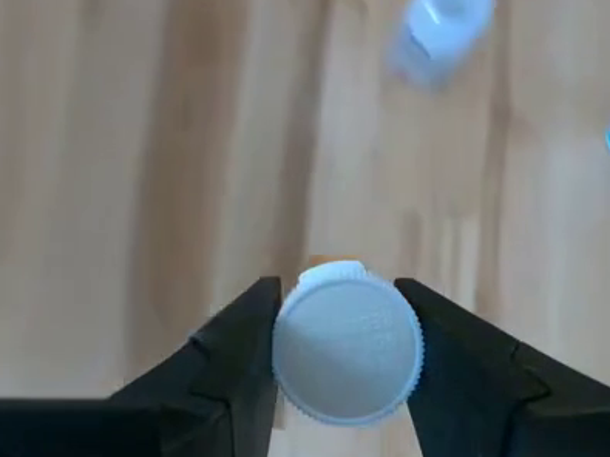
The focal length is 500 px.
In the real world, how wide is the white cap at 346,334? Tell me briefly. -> To fit around the white cap at 346,334, the fingers should spread 2.6 centimeters.
